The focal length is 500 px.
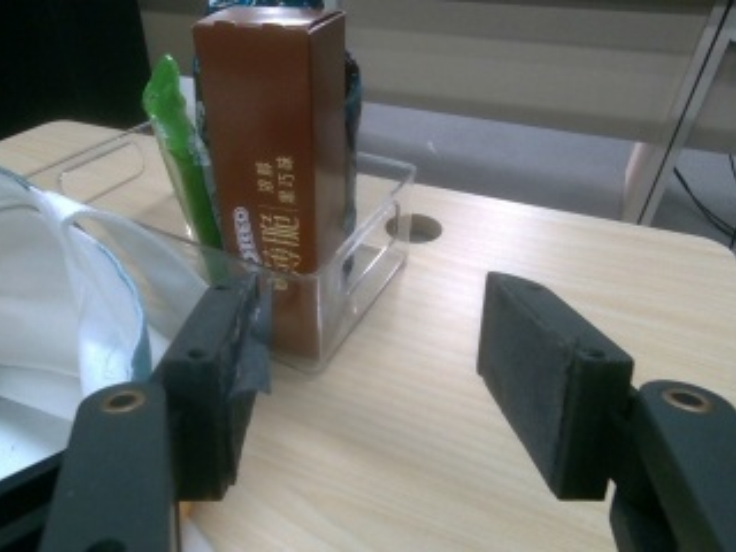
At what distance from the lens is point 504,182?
6.178 feet

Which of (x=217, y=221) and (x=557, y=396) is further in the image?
(x=217, y=221)

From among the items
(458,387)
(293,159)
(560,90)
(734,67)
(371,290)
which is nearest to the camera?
(293,159)

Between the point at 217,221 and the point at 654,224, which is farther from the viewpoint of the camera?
the point at 654,224

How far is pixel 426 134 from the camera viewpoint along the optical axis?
2.225 m

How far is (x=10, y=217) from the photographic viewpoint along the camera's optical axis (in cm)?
23.8

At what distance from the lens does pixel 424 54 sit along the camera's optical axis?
1.473 m

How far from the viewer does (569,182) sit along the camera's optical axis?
189.4 cm

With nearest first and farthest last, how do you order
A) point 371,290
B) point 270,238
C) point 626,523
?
1. point 626,523
2. point 270,238
3. point 371,290

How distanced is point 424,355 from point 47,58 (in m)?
1.462

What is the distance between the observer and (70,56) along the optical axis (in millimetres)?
1322

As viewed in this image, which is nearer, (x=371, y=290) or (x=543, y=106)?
(x=371, y=290)

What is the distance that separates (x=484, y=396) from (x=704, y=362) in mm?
147

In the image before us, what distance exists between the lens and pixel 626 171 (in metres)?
1.947

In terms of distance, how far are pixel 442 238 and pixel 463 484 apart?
0.229 m

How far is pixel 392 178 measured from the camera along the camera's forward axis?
0.380m

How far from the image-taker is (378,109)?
2.446 meters

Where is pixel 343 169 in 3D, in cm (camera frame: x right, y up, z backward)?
(-1.4, 5.9, -27.5)

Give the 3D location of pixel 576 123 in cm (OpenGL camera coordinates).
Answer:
(57.6, 42.6, -144.3)

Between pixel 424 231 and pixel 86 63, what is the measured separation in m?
1.356

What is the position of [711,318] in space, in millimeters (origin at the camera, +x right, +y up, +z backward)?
(236, -29, -364)

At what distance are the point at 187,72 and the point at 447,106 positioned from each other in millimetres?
984

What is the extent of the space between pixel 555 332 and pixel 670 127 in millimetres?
1528
